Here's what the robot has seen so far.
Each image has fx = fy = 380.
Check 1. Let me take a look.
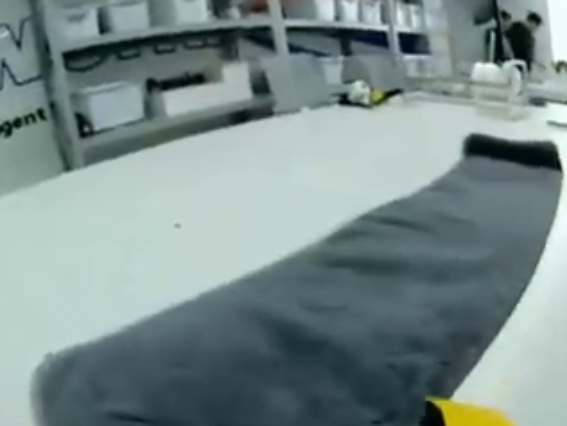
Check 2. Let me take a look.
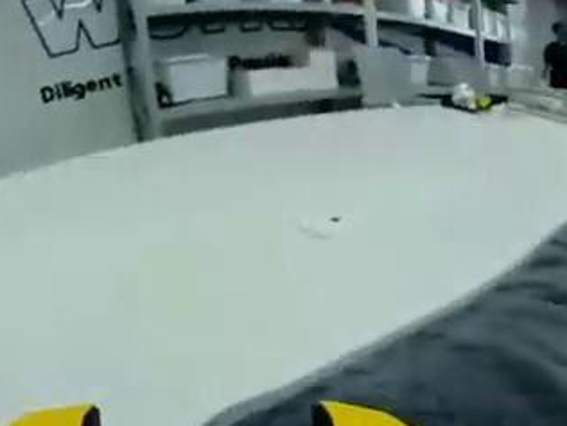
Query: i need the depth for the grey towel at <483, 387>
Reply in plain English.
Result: The depth of the grey towel at <483, 387> is 15.7 centimeters.
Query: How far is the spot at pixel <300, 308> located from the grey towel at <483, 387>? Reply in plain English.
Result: A straight line from the spot at pixel <300, 308> to the grey towel at <483, 387> would be 12.3 centimeters long.
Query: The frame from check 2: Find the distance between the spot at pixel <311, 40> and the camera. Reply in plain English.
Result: The camera sees the spot at pixel <311, 40> at a depth of 286.2 centimeters.
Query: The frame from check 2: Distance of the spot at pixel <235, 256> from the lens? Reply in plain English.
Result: The spot at pixel <235, 256> has a depth from the camera of 30.0 centimeters.
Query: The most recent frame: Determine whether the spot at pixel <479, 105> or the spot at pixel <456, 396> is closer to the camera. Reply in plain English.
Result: Between the spot at pixel <479, 105> and the spot at pixel <456, 396>, the lens is nearest to the spot at pixel <456, 396>.
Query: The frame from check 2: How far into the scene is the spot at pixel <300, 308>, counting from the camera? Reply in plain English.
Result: The distance between the lens and the spot at pixel <300, 308> is 23.4 centimeters.
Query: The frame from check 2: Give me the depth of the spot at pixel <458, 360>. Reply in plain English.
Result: The distance between the lens and the spot at pixel <458, 360> is 17.8 centimeters.
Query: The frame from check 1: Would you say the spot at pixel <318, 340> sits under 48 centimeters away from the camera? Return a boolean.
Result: true
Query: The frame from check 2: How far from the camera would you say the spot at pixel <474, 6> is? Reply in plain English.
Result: The z-distance from the camera to the spot at pixel <474, 6> is 289.1 centimeters.
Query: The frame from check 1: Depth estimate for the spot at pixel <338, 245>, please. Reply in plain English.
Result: The spot at pixel <338, 245> has a depth from the camera of 35.3 centimeters.
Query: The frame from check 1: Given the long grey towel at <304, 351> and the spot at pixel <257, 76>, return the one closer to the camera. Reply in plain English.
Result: Of the spot at pixel <257, 76> and the long grey towel at <304, 351>, the one nearer the lens is the long grey towel at <304, 351>.
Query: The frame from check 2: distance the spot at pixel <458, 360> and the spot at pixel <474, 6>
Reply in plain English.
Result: The estimated distance from the spot at pixel <474, 6> to the spot at pixel <458, 360> is 382.5 centimeters.
